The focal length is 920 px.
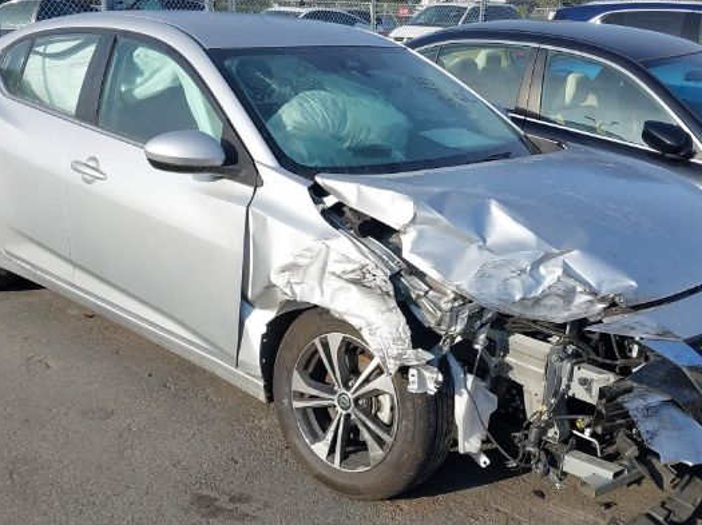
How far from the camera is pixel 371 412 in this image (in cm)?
345

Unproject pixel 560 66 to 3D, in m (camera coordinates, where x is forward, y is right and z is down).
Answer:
(6.08, 1.39, -1.30)

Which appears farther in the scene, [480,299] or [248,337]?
[248,337]

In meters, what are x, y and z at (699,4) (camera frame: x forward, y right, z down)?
(8.83, 3.36, -2.48)

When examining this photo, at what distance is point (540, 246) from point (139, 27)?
242cm

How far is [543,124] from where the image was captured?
6038 mm

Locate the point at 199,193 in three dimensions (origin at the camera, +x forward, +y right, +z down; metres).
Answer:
(3.87, -0.63, -0.29)

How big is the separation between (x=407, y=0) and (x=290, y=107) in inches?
675

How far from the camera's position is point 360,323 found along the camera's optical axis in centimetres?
319

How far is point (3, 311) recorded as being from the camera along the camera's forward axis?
5415mm

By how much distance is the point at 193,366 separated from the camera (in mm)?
4736

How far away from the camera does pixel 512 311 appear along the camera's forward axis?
3057mm

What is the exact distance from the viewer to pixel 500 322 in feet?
10.5

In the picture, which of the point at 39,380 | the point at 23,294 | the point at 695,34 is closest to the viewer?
the point at 39,380

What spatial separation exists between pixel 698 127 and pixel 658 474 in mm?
2985

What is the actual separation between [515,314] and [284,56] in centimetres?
192

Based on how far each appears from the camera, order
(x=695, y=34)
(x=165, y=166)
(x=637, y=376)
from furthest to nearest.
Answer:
(x=695, y=34)
(x=165, y=166)
(x=637, y=376)

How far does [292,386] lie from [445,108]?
67.7 inches

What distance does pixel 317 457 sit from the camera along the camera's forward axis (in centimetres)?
358

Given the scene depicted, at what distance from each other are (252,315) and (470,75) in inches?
137

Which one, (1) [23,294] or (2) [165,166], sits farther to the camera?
(1) [23,294]

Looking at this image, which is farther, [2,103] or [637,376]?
[2,103]

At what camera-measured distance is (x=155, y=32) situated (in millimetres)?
4434
